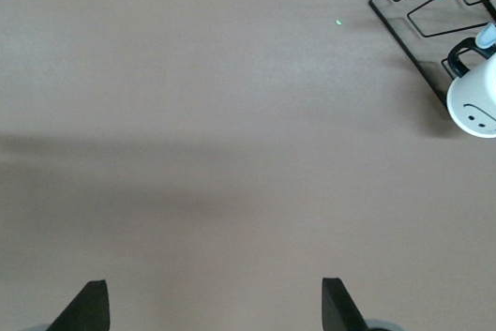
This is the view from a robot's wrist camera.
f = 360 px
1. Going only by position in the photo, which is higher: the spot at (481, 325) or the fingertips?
the fingertips
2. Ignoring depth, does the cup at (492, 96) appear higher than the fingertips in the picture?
yes
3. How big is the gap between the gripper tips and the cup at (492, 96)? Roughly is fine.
39 cm
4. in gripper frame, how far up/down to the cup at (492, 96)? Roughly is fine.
up by 10 cm
